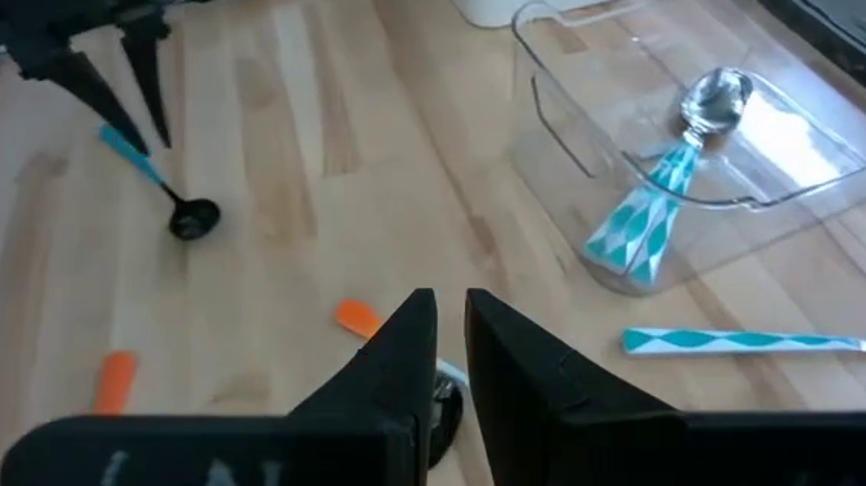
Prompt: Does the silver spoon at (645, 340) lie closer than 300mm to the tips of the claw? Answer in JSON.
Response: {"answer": true}

